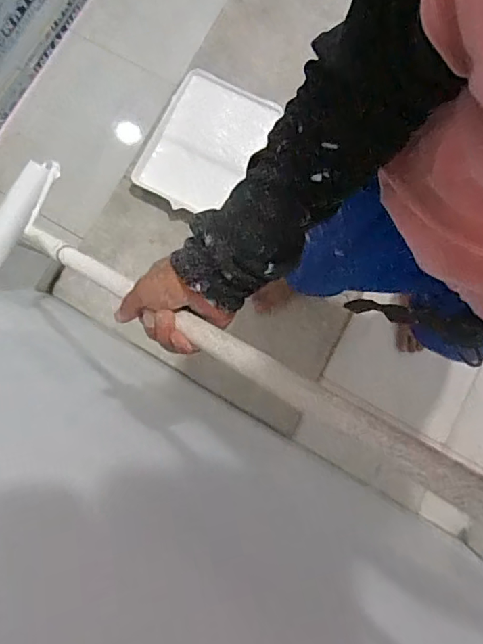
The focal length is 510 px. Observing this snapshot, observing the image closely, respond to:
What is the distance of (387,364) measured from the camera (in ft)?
4.624

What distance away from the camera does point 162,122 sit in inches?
48.36

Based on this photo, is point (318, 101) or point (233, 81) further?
point (233, 81)

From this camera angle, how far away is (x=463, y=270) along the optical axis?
1.289ft

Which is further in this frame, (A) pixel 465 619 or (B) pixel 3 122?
(B) pixel 3 122

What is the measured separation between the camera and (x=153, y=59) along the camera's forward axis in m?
1.421

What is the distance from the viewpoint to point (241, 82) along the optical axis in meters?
1.264

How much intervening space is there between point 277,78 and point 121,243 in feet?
1.977

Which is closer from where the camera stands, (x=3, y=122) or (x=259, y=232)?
(x=259, y=232)

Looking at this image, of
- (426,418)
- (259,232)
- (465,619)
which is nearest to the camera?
(259,232)

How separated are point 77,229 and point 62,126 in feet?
1.231

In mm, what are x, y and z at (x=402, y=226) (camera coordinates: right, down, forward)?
(142, -92, 453)

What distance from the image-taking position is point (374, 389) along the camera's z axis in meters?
1.405

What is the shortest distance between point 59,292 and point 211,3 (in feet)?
3.109

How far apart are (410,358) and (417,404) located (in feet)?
0.364

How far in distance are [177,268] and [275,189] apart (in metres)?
0.105

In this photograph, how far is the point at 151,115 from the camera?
1534mm

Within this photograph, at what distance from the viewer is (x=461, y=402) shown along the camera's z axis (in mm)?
1377

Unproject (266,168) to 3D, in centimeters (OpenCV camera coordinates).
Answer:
(2.0, -13.1, 40.0)

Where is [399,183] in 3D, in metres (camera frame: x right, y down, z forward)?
(0.138, -0.128, 0.440)

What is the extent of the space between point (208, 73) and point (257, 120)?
0.607ft

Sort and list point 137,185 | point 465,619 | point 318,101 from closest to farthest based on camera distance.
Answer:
point 318,101 → point 465,619 → point 137,185

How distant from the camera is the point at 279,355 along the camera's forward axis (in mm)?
1399
